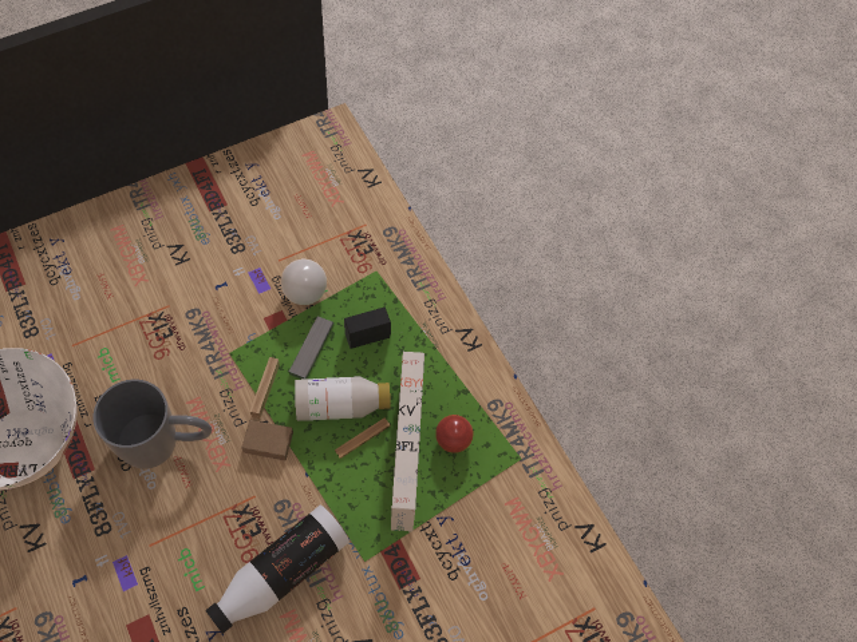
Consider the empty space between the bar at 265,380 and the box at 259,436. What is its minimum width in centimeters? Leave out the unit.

0.9

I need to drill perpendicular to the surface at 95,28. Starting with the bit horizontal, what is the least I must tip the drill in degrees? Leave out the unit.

0

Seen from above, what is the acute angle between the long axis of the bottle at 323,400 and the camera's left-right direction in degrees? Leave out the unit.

5

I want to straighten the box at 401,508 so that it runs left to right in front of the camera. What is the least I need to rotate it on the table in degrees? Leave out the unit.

87

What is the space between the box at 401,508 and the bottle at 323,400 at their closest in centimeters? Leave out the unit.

1.0

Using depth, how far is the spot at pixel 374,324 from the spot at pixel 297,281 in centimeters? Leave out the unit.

10.6

